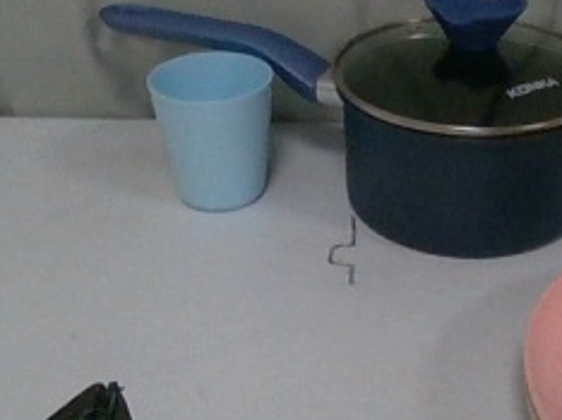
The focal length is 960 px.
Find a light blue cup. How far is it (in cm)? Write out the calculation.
Pixel: (210, 94)
Endpoints: (210, 51), (210, 210)
Size in the image = 210 - 51 = 159 px
Actual size ~ 10.2 cm
Distance = focal length * actual size / size in the image = 960 * 10.2 / 159 = 61.6 cm
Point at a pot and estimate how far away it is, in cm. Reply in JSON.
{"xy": [507, 82], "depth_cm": 56.1}
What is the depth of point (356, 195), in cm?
60.1
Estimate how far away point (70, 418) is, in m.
0.090
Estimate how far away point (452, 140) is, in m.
0.523
